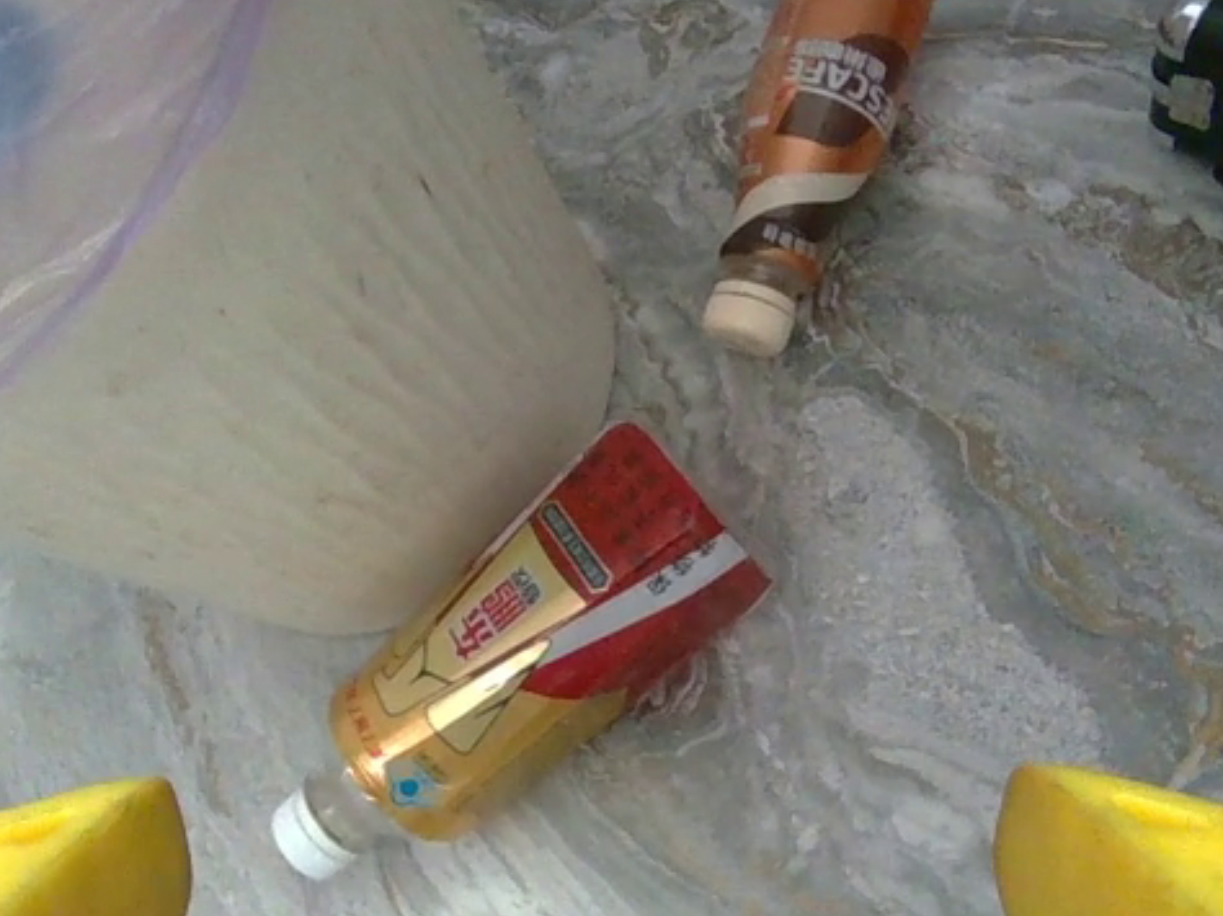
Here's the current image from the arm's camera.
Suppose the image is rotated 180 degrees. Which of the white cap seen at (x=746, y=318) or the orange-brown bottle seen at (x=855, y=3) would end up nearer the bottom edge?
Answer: The orange-brown bottle.
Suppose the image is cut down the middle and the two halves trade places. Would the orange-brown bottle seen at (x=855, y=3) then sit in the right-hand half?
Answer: No.
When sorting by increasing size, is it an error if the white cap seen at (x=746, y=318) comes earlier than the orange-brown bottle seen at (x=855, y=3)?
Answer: No.
